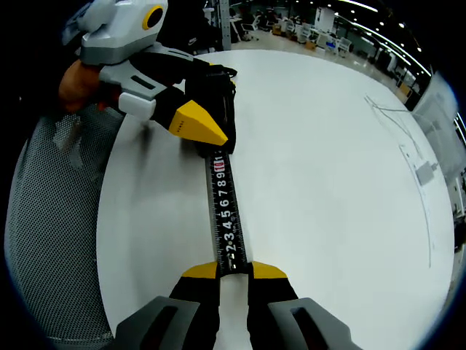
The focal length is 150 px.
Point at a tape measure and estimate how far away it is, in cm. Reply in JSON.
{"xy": [231, 259], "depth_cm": 10.6}
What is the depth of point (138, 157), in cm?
17.8
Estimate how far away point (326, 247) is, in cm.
12.4
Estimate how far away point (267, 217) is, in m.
0.140
